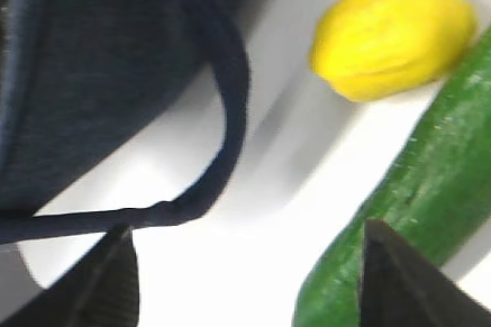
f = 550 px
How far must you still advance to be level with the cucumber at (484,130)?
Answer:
7.2 cm
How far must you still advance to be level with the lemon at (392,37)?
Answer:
10.4 cm
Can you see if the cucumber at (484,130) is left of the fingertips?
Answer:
no
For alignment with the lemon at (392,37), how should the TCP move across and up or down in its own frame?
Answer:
right 5.8 cm, then up 2.4 cm
